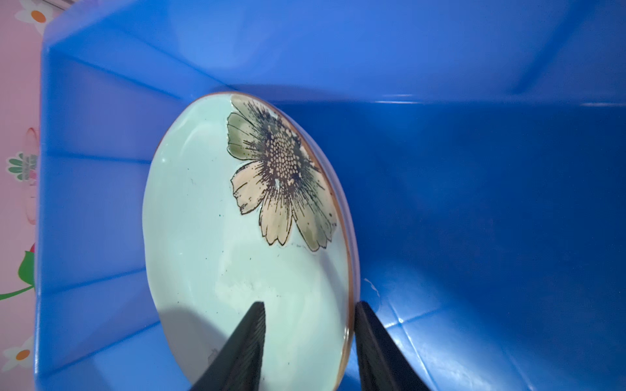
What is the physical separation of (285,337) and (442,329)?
0.282ft

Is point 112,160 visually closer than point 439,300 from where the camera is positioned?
No

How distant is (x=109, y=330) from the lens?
0.632ft

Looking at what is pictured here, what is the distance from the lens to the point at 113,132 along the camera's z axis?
6.78 inches

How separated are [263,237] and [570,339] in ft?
0.474

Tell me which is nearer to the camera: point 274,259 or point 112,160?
point 274,259

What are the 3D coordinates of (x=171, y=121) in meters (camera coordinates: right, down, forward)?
(-0.127, -0.060, 0.202)

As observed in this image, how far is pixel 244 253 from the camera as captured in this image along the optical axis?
0.152 metres

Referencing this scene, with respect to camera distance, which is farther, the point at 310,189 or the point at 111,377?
the point at 111,377

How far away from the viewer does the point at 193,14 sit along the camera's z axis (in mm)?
79

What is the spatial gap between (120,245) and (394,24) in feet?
0.797

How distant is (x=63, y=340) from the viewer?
0.170 metres

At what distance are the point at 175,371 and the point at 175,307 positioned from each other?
0.154ft

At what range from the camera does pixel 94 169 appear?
16.7 centimetres

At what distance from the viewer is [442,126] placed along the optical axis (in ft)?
0.347

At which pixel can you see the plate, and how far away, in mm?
(209, 220), 170 mm

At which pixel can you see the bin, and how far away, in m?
(101, 135), 0.167 m

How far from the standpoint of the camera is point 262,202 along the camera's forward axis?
0.141 meters

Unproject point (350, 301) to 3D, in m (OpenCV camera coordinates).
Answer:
(0.018, 0.046, 0.098)
